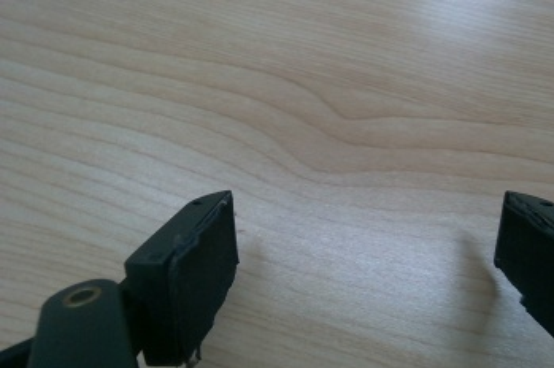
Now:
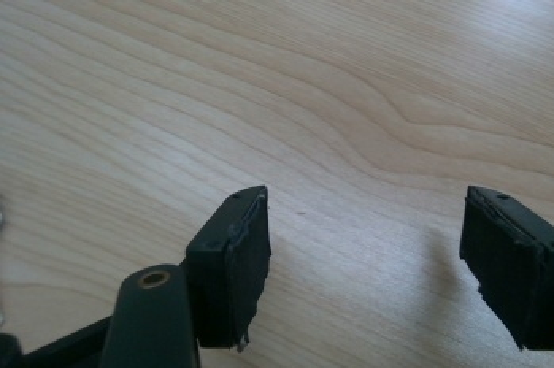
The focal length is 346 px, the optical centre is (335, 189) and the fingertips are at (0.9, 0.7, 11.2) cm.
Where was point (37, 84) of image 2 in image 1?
out of view
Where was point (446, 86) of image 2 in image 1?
[381, 77]
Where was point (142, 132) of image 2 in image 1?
[60, 169]
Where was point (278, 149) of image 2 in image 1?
[211, 167]
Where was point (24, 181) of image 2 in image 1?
out of view
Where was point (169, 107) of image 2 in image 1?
[88, 138]
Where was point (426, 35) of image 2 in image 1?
[355, 29]
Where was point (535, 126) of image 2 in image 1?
[475, 105]
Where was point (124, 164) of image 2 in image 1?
[40, 206]
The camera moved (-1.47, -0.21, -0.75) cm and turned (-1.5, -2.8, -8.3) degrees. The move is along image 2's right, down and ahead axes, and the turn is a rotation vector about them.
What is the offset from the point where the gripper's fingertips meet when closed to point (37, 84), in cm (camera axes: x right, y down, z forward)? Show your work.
Match in image 1: out of view, so can't triangulate
Depth by eye ≈ 14.6 cm
Right of the camera = (x − centre x) × depth ÷ focal length = (37 − 335) × 14.6 ÷ 346 = -12.6 cm
Down from the camera = (y − centre y) × depth ÷ focal length = (84 − 189) × 14.6 ÷ 346 = -4.4 cm
From the fingertips = (right, down, depth) − fingertips = (-12.6, -4.4, 14.6) − (0.9, 0.7, 11.2) = (-13.5, -5.1, 3.4) cm
Is that point where the fingertips would close? no
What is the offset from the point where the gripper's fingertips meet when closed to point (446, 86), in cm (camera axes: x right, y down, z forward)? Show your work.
Match in image 1: (381, 77)
Lens distortion: small
Corrected for the turn = (381, 77) rotated by (1.5, 2.8, 8.3) degrees = (415, 75)
Parallax in x = 415 − 446 = -31 px
Pixels from centre = 415 − 335 = 80 px
Depth = (focal length × move right − pixels from centre × move ahead) ÷ parallax = (346 × (-1.47) − 80 × (-0.75)) ÷ (-31) = (-508.62 − (-60)) ÷ (-31) = -448.62 ÷ (-31) = 14.5 cm
Right of the camera = (x − centre x) × depth ÷ focal length = (446 − 335) × 14.5 ÷ 346 = 4.7 cm
Down from the camera = (y − centre y) × depth ÷ focal length = (86 − 189) × 14.5 ÷ 346 = -4.3 cm
From the fingertips = (right, down, depth) − fingertips = (4.7, -4.3, 14.5) − (0.9, 0.7, 11.2) = (3.8, -5.0, 3.3) cm
Is that point where the fingertips would close? no
